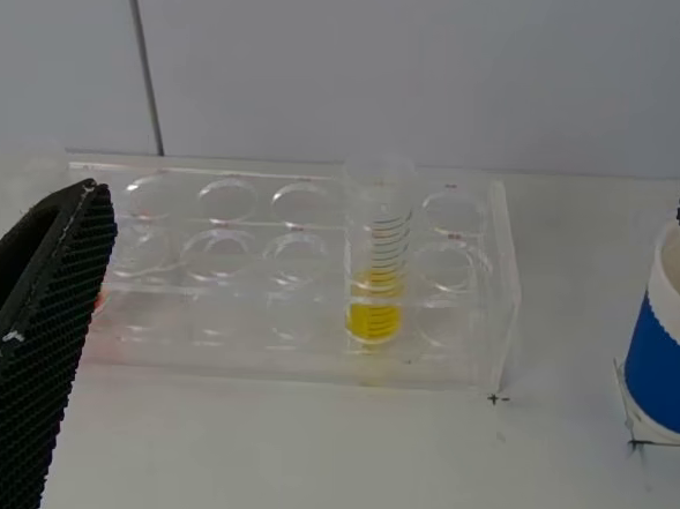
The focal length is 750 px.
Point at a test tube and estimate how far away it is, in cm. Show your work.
Position in the image: (382, 216)
Edge pixels: (345, 250), (408, 250)
Size in the image = 408 - 345 = 63 px
True size ≈ 2.6 cm
Distance from the camera = focal length × true size / size in the image = 750 × 2.6 / 63 = 31.0 cm
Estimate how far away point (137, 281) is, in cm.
38.3
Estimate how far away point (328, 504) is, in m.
0.325
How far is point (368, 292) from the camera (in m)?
0.333
